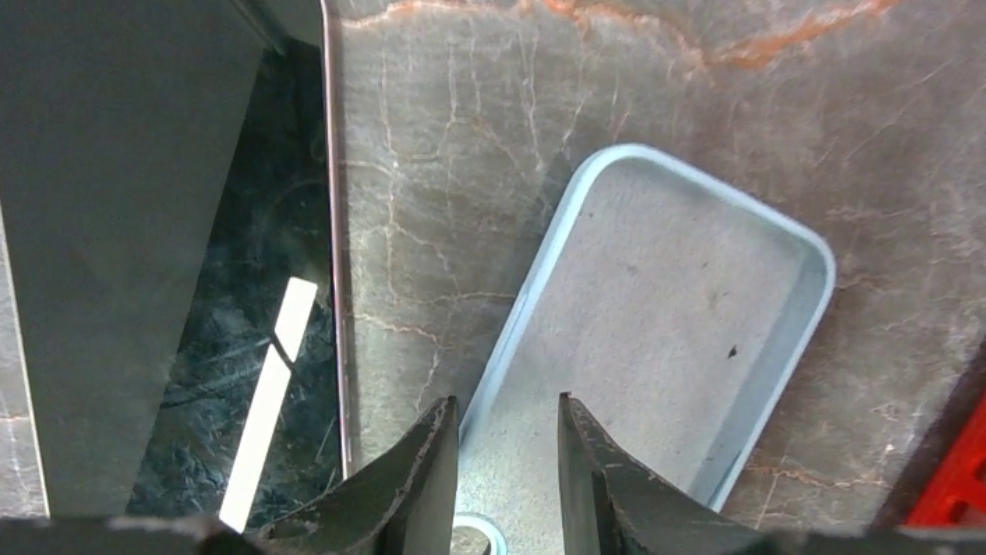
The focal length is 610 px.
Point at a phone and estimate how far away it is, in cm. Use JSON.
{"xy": [159, 105], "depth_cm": 13.2}
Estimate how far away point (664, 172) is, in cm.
15.1
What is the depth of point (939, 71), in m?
0.158
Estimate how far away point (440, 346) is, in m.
0.158
